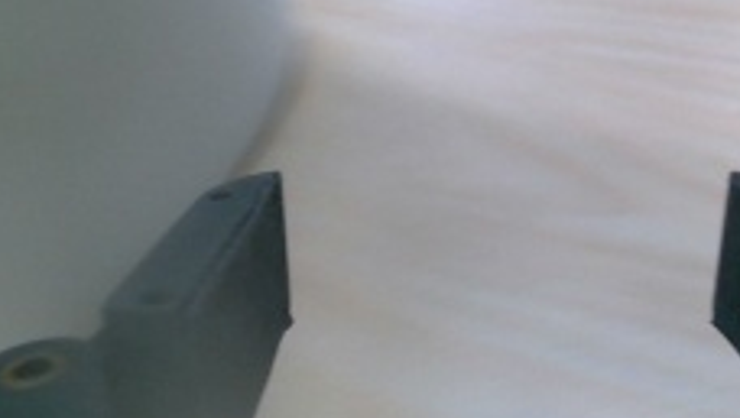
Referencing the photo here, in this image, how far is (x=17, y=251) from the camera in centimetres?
17.4

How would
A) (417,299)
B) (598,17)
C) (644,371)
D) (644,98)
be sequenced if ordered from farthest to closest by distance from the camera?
(598,17) > (644,98) > (417,299) > (644,371)

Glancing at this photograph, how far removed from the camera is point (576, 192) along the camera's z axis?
0.643 ft

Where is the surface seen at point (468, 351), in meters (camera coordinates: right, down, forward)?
(0.025, 0.036, 0.177)

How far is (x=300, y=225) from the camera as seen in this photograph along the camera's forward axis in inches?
8.26

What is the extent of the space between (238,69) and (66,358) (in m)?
0.157

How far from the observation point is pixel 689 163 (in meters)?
0.193

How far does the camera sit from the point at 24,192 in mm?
169

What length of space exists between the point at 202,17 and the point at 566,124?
0.109 meters

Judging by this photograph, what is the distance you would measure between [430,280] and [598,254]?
0.149ft

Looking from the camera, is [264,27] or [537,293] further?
[264,27]

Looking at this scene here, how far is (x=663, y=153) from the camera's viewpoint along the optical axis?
19.7 centimetres

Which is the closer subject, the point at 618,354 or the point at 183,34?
the point at 618,354

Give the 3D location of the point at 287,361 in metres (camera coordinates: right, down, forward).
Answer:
(-0.021, 0.039, 0.187)

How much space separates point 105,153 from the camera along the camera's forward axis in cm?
18.2

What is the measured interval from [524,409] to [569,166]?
0.072 m

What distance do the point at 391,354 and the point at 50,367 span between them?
12.0 centimetres

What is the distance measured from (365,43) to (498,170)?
0.246 ft

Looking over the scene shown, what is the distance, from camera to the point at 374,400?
17.6 centimetres

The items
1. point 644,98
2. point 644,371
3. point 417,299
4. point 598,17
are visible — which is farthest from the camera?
point 598,17

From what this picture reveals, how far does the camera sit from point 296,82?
0.805 feet

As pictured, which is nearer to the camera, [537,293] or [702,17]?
[537,293]

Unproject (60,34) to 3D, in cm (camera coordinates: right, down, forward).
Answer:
(-6.7, -3.9, 16.0)
